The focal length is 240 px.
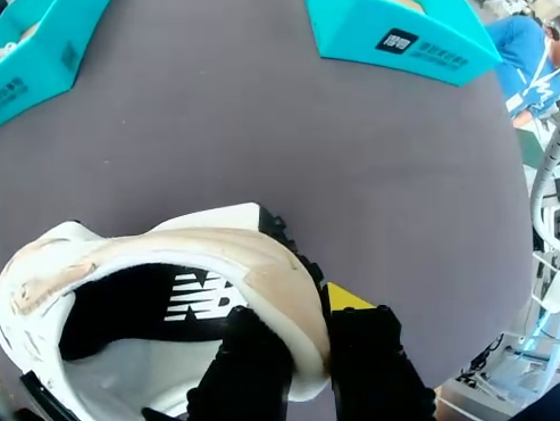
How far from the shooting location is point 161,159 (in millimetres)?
261

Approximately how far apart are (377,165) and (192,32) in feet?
1.155

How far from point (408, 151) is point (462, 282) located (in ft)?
0.887

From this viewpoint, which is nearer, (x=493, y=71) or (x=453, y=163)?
(x=453, y=163)

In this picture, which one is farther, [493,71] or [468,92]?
[493,71]

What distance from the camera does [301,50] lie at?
12.07 inches

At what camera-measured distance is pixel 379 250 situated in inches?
12.01

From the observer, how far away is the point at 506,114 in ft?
1.410

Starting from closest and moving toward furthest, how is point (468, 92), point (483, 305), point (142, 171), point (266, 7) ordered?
point (142, 171) < point (266, 7) < point (483, 305) < point (468, 92)

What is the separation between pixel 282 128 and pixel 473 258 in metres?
0.424

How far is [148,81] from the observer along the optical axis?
0.855 ft

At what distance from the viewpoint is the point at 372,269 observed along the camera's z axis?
0.988 ft

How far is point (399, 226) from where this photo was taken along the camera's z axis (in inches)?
12.37

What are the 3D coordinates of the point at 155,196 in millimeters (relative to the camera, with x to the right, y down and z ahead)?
(-150, -15, 257)

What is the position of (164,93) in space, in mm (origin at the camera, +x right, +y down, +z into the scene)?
(-160, -150, 265)

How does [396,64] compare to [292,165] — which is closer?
[292,165]

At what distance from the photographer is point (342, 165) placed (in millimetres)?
304

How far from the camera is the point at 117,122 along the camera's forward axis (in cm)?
25.0

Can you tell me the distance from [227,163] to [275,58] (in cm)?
17.2

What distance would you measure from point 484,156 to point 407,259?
1.089ft

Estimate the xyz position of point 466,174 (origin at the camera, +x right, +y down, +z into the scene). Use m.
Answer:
(0.357, -0.066, 0.355)

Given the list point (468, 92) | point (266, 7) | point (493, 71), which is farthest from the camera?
point (493, 71)

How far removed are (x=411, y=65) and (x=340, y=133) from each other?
213mm
